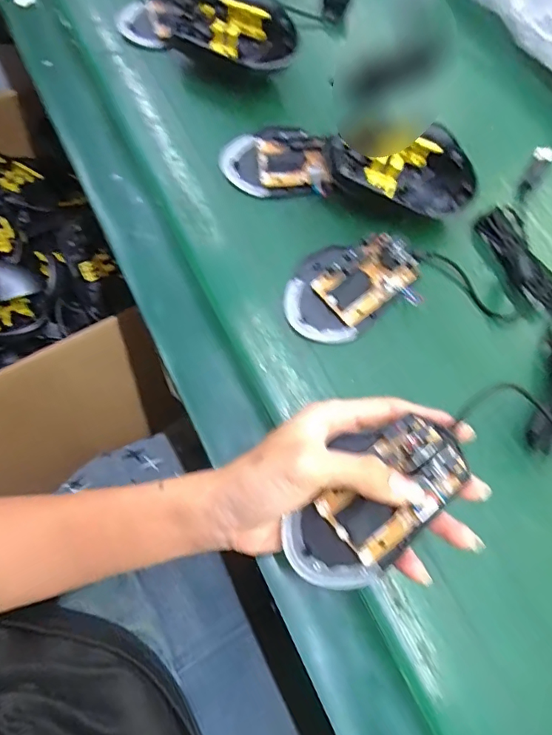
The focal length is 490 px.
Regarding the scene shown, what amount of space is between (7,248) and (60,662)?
1.715 ft

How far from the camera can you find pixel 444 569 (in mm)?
348

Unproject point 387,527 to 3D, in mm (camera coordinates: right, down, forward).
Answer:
(62, 89, 271)

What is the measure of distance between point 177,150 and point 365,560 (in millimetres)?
363

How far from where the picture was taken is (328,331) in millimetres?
368

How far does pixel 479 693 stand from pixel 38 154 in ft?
2.523

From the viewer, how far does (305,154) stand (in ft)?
1.366

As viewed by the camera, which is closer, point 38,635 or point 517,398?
point 38,635

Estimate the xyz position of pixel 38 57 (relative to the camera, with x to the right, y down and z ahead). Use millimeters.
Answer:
(-219, -286, 449)

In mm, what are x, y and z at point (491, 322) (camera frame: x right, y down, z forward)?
(172, -36, 387)

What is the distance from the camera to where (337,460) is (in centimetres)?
25.3

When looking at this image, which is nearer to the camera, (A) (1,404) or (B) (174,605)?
(B) (174,605)

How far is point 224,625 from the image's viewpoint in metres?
0.397

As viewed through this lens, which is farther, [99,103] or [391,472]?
[99,103]

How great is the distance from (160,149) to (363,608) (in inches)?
15.29

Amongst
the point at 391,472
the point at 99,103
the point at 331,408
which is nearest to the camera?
the point at 391,472

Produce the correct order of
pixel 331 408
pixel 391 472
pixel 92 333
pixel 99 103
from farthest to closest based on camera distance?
pixel 92 333, pixel 99 103, pixel 331 408, pixel 391 472

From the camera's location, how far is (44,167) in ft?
2.267

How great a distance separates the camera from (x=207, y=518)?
27.4 centimetres

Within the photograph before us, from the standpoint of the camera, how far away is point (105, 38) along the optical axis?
0.470 metres

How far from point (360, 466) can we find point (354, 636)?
120 millimetres

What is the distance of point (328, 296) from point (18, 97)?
0.498 m

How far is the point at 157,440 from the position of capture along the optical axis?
0.486 m
